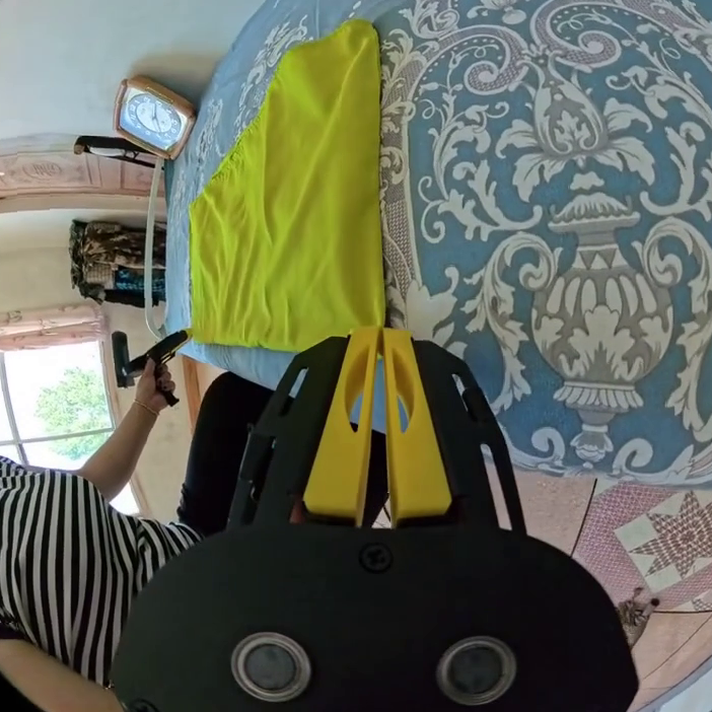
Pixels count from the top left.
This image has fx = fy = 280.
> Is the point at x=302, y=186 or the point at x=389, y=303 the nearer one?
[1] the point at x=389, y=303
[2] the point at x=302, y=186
[1] the point at x=389, y=303
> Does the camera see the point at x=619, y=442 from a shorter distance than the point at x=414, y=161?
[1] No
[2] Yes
[2] Yes
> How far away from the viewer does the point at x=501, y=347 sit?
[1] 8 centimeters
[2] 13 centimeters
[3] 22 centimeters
[2] 13 centimeters
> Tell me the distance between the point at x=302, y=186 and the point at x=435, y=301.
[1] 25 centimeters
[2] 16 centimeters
[2] 16 centimeters
